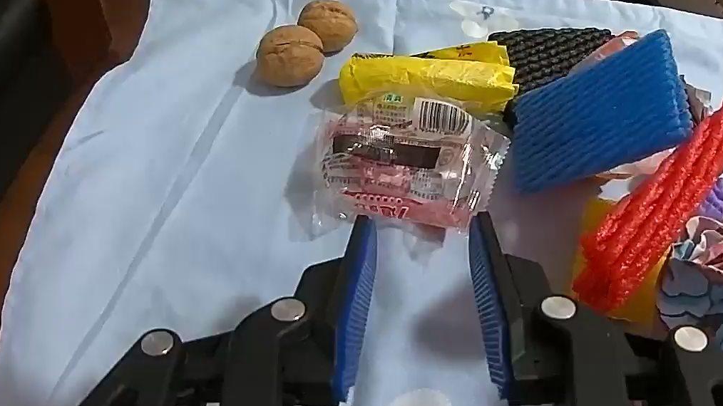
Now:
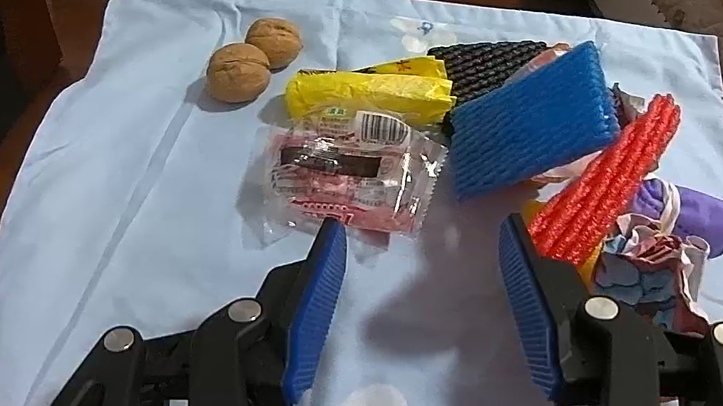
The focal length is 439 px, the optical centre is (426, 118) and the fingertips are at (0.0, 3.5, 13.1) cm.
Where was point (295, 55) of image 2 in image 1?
[350, 39]
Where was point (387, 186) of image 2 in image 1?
[445, 179]
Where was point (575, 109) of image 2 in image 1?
[646, 102]
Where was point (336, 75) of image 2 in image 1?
[393, 60]
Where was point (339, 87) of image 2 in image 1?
[396, 73]
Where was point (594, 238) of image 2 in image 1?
[664, 243]
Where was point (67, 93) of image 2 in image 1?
[108, 77]
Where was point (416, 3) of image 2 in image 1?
out of view
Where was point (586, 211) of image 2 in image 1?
[658, 215]
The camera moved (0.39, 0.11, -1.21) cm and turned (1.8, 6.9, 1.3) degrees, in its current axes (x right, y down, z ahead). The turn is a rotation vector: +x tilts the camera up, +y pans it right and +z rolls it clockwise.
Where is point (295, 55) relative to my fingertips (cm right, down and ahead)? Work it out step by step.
Match in image 1: (350, 39)
Lens distortion: small
Corrected for the turn = (350, 39) rotated by (-1.8, -6.9, -1.3) degrees = (293, 53)
Disparity in x = 293 - 295 = -2 px, too small to triangulate
Depth ≈ 27.1 cm
Right of the camera ≈ -8.4 cm
Down from the camera ≈ -4.0 cm
Offset = (right, down, depth) - fingertips = (-8.4, -4.0, 27.1) - (0.0, 3.5, 13.1) = (-8.4, -7.5, 14.0) cm
Between the fingers? no
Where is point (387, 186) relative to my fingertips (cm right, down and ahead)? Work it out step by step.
Match in image 1: (445, 179)
Lens distortion: small
Corrected for the turn = (445, 179) rotated by (-1.8, -6.9, -1.3) degrees = (394, 193)
Disparity in x = 394 - 387 = 7 px, too small to triangulate
Depth ≈ 19.4 cm
Right of the camera = (x - centre x) * depth / focal length = (387 - 426) * 19.4 / 439 = -1.7 cm
Down from the camera = (y - centre y) * depth / focal length = (186 - 118) * 19.4 / 439 = 3.0 cm
Offset = (right, down, depth) - fingertips = (-1.7, 3.0, 19.4) - (0.0, 3.5, 13.1) = (-1.7, -0.5, 6.3) cm
Between the fingers? no
